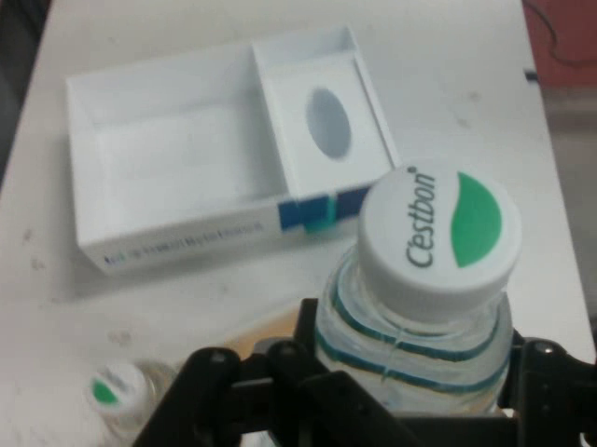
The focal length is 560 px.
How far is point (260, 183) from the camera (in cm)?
61.0
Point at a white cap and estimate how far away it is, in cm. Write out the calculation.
Location: (118, 386)
Endpoints: (88, 389), (148, 389)
Apparent span = 148 - 88 = 60 px
True span ≈ 3.4 cm
Depth = focal length × true span / apparent span = 560 × 3.4 / 60 = 31.7 cm
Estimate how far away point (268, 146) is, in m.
0.631
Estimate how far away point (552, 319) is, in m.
0.533
